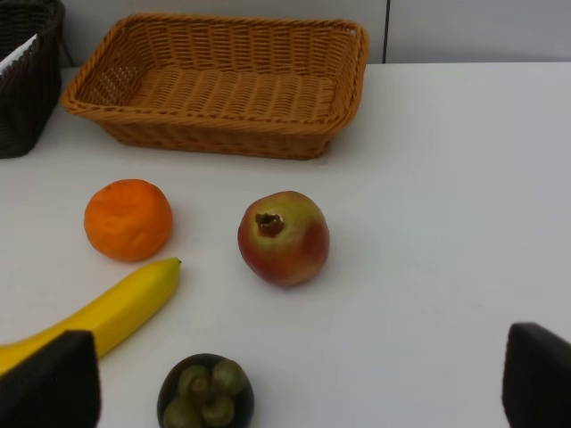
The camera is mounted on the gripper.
| the orange-tan basket located at 224,137 camera distance | 535 millimeters |
| farther item, the dark basket located at 27,89 vs the apple located at 284,237 | the dark basket |
| point 336,203 observed depth | 512 millimeters |
| depth separation the mangosteen located at 206,392 to point 523,296 | 95 millimeters |
| larger camera distance point 125,176 or point 444,374 | point 125,176 |
| camera range to point 61,325 | 408 millimeters |
| the apple located at 284,237 to the dark basket located at 27,89 dist | 362 millimeters |
